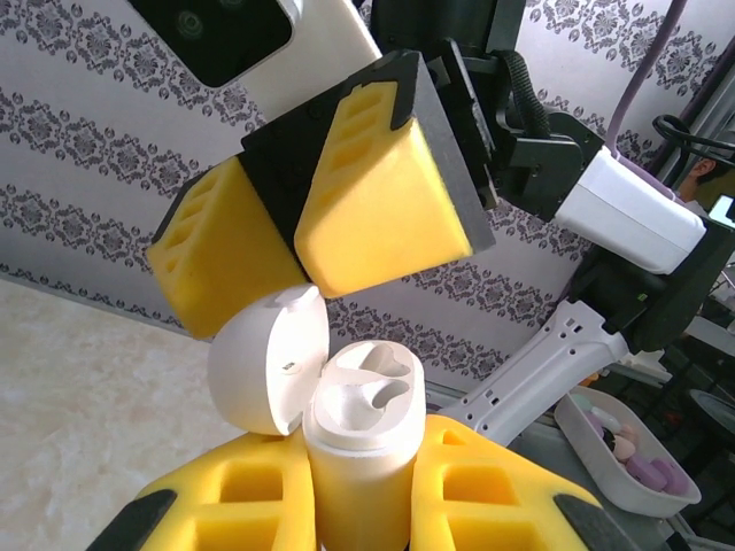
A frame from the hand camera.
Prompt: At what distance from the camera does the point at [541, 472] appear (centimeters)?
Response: ~6.9 cm

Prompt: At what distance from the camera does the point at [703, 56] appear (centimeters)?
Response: ~60.4 cm

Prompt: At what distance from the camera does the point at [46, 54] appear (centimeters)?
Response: ~57.7 cm

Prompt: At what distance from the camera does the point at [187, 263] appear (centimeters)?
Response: ~11.5 cm

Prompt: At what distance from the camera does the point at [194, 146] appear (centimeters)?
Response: ~63.3 cm

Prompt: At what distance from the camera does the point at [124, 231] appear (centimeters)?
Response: ~68.5 cm

